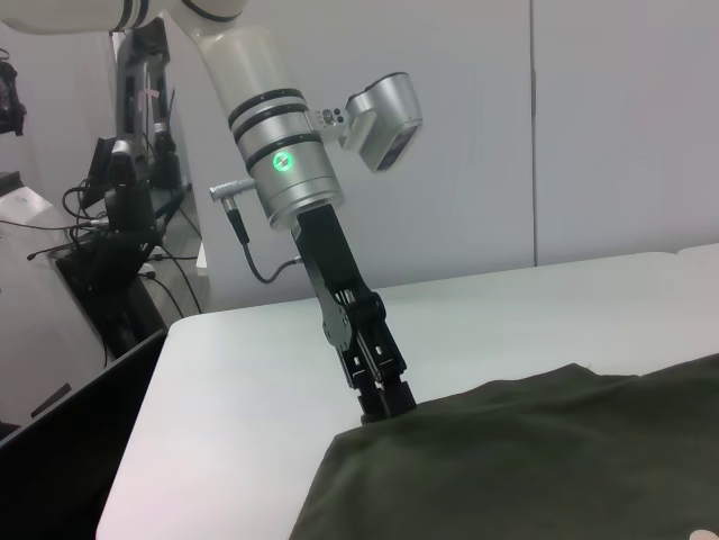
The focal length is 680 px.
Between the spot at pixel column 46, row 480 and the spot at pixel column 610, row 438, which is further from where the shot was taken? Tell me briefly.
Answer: My answer is the spot at pixel column 46, row 480.
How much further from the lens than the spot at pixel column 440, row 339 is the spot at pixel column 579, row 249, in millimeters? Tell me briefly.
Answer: About 215 mm.
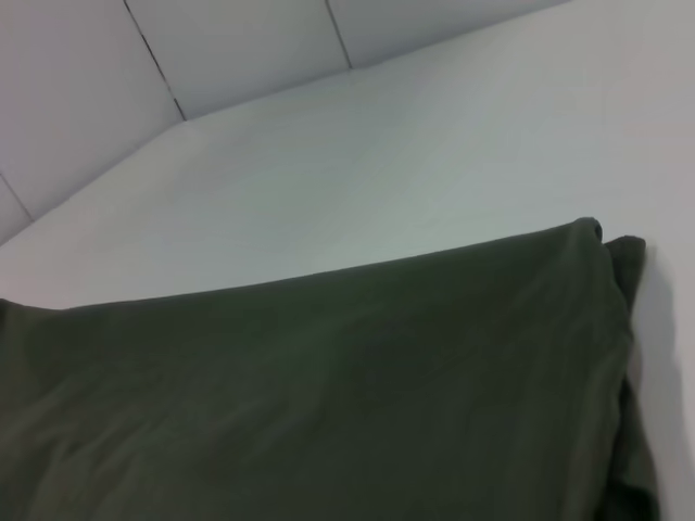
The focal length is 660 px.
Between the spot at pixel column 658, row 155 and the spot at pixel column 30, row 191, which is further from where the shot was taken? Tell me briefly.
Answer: My answer is the spot at pixel column 30, row 191.
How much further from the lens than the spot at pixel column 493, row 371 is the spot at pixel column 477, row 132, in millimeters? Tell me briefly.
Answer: About 299 mm.
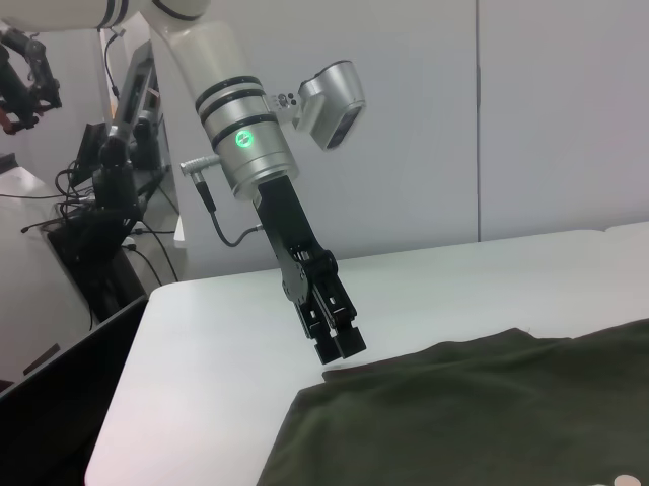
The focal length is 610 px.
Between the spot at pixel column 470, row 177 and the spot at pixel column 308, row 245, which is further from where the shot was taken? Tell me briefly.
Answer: My answer is the spot at pixel column 470, row 177.
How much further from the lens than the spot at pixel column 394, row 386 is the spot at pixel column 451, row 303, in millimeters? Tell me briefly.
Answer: About 168 mm.
